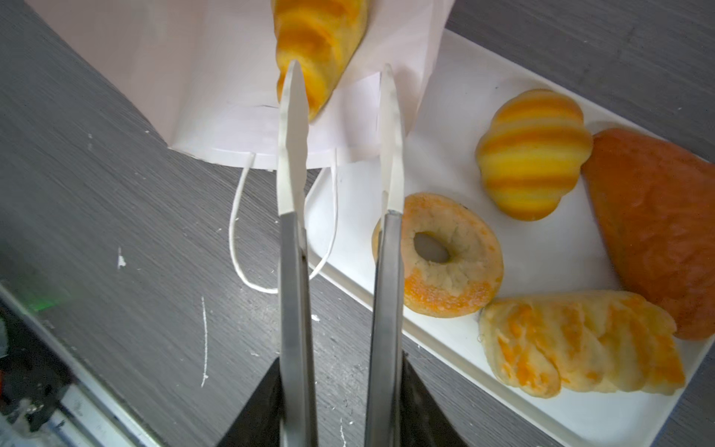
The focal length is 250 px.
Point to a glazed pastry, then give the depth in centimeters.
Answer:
(580, 345), 15.6 centimeters

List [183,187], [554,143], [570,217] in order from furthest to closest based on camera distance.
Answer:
1. [183,187]
2. [570,217]
3. [554,143]

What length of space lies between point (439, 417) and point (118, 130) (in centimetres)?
35.8

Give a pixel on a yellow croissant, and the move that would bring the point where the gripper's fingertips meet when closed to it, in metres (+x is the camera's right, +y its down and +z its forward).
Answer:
[317,34], offset (-0.015, -0.166, 0.068)

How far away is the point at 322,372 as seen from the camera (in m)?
0.225

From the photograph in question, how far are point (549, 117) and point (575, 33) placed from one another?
0.113 m

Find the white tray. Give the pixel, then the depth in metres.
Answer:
[464, 88], 0.218 metres

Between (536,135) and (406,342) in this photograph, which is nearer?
(536,135)

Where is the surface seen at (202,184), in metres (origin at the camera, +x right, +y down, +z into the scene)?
(-0.138, -0.038, 0.249)

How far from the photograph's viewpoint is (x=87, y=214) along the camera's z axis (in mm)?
265

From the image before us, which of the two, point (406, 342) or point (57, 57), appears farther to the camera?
point (57, 57)

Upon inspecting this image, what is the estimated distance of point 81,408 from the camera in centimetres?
25.3

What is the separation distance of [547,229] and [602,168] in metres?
0.052

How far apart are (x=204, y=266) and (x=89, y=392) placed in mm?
173

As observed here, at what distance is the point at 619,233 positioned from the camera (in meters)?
0.179

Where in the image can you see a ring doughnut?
[440, 255]

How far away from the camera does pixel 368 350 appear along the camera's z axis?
221 mm

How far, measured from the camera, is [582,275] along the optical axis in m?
0.200

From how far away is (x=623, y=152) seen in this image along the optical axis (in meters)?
0.175

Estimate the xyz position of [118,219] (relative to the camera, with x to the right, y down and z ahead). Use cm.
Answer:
(-23.0, -0.6, 26.0)

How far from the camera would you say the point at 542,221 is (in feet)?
0.674
